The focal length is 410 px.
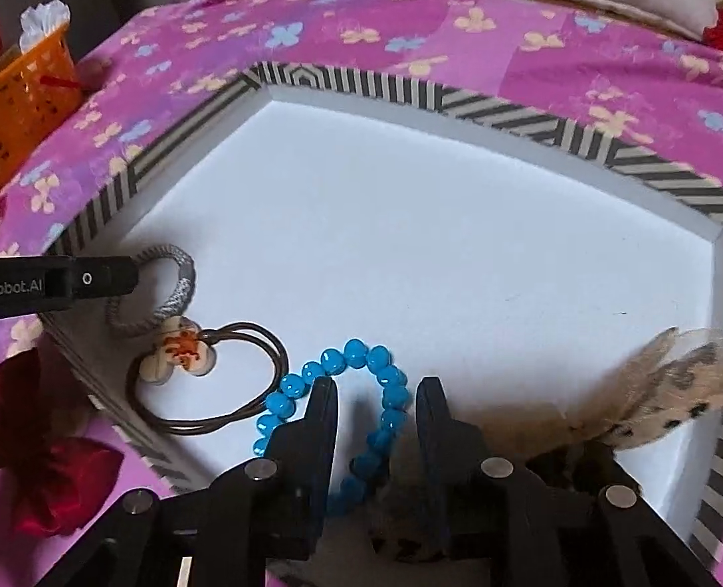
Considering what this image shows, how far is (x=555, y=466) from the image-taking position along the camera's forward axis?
102mm

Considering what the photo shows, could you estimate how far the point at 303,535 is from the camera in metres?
0.07

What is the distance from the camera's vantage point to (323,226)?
20.7 cm

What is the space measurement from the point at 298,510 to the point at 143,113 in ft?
1.33

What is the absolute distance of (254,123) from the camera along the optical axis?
275mm

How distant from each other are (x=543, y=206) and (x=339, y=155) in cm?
12.2

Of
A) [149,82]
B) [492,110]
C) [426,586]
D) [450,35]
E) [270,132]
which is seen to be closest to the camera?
[426,586]

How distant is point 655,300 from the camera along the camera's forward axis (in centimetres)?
15.5

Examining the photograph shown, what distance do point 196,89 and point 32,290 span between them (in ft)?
1.04

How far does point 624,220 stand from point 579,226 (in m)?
0.03

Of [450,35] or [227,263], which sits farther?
[450,35]

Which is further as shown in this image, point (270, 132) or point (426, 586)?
point (270, 132)

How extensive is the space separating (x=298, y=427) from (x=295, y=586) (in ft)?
0.15

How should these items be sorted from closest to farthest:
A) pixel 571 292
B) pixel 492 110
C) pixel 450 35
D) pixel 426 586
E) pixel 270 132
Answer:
pixel 426 586 < pixel 571 292 < pixel 492 110 < pixel 270 132 < pixel 450 35

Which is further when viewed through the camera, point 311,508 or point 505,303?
point 505,303

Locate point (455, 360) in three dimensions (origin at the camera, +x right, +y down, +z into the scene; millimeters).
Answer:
(37, 27, 157)

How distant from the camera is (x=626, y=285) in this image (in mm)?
161

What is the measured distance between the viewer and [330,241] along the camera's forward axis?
0.20 m

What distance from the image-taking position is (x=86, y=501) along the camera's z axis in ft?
0.44

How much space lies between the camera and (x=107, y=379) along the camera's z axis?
6.73 inches

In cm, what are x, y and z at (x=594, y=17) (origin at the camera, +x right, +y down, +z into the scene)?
(27.2, -32.4, 34.2)

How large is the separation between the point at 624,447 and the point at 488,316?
7.9cm

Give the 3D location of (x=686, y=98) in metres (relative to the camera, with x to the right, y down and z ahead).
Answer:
(0.284, -0.170, 0.244)
